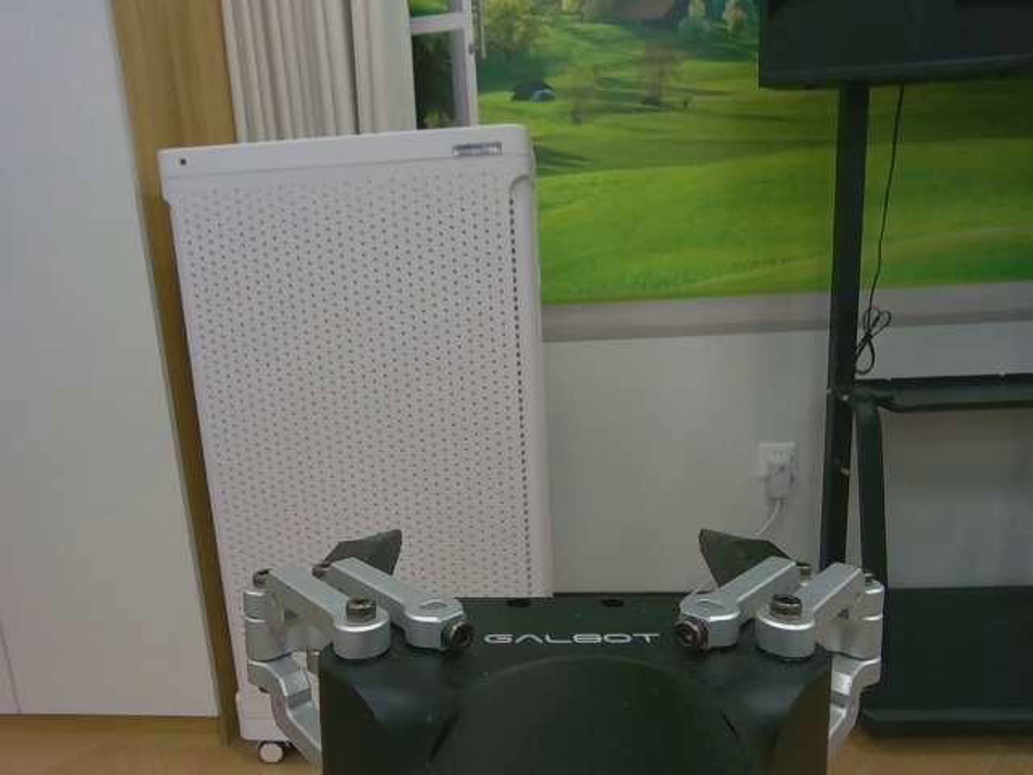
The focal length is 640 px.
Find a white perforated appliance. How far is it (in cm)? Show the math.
Position in the image: (360, 270)
Opposite edges: (204, 447), (541, 398)
Size in pixels = sqrt((541 - 204)^2 + (447 - 398)^2) = 341 px
Actual size: about 54.9 cm
Depth = focal length * actual size / size in pixels = 640 * 54.9 / 341 = 103.0 cm
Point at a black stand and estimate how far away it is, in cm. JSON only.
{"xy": [956, 646], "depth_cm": 124.7}
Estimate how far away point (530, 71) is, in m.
1.352
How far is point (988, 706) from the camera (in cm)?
108.8
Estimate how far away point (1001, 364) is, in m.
1.387
